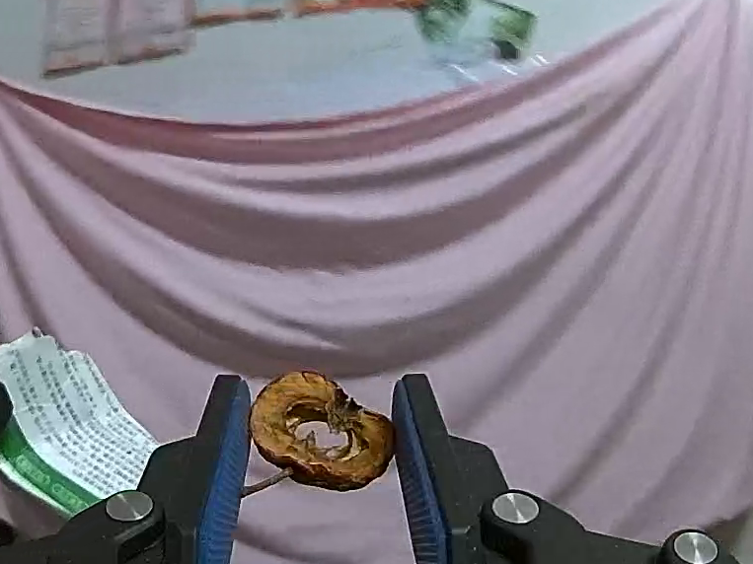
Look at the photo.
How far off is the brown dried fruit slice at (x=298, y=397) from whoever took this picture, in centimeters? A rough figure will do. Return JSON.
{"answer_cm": 12}
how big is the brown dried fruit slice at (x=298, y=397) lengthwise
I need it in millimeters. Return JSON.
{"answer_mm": 28}
